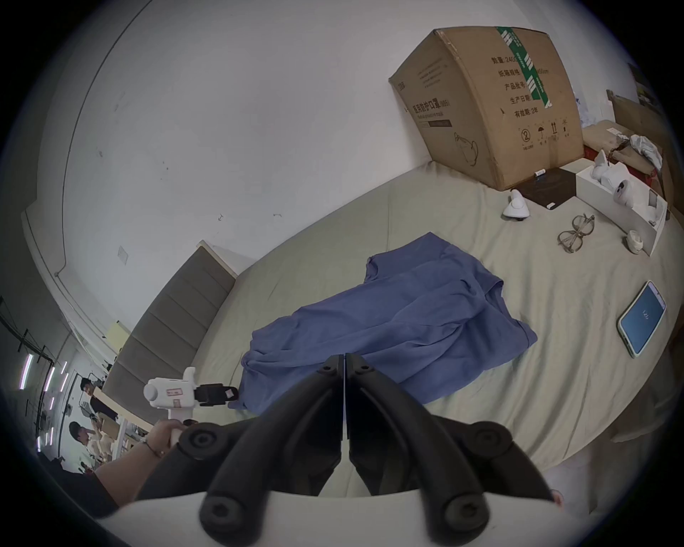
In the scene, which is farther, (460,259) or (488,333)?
(460,259)

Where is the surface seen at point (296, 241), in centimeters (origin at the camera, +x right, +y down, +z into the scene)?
(-24.6, -17.8, 107.2)

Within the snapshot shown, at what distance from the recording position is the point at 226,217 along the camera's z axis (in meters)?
1.130

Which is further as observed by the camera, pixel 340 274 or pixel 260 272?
pixel 260 272

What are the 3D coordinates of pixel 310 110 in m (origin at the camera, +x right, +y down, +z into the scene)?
(-0.156, -0.814, 0.786)

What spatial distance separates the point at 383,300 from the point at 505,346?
0.254m

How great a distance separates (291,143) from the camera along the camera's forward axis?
2.918 feet

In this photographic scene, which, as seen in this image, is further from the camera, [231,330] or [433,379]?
[231,330]

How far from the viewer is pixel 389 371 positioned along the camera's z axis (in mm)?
290

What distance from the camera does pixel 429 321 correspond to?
30.3cm

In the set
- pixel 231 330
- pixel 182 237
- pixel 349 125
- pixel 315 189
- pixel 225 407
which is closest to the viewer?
pixel 225 407

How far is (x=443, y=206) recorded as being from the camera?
1.795ft

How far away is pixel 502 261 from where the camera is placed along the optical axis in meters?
0.310

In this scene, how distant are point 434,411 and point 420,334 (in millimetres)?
122

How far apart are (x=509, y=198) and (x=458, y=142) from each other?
0.296 metres

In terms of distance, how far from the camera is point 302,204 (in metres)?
1.103

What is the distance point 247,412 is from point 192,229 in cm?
131.9

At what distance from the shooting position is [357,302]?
0.453m

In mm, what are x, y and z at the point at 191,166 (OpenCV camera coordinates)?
(-926, -664, 901)

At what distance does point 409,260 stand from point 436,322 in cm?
19.0

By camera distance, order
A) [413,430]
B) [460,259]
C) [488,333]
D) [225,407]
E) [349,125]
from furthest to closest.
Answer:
[349,125], [225,407], [460,259], [488,333], [413,430]

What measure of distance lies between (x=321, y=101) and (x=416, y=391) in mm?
1162

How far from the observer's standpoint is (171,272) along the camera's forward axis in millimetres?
1385
